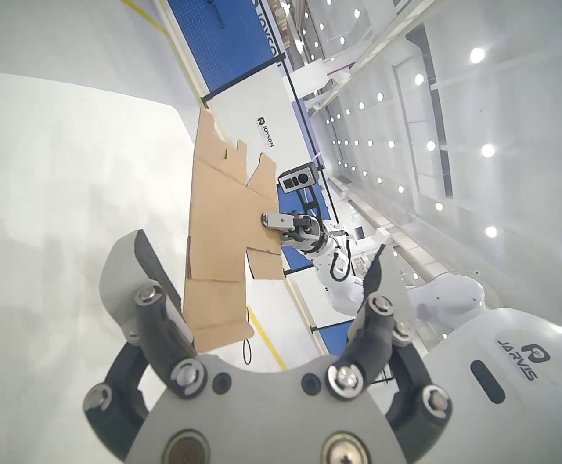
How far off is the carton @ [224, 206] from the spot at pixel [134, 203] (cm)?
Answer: Roughly 21.2 cm.
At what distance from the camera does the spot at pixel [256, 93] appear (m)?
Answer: It's roughly 2.634 m from the lens.
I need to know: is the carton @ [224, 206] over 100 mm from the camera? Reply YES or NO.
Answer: YES
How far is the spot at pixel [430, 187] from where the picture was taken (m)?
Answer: The camera is 4.804 m from the spot at pixel [430, 187].
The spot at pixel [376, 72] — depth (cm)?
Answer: It's roughly 497.3 cm from the lens.
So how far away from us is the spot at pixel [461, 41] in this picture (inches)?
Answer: The depth is 115.5 in.
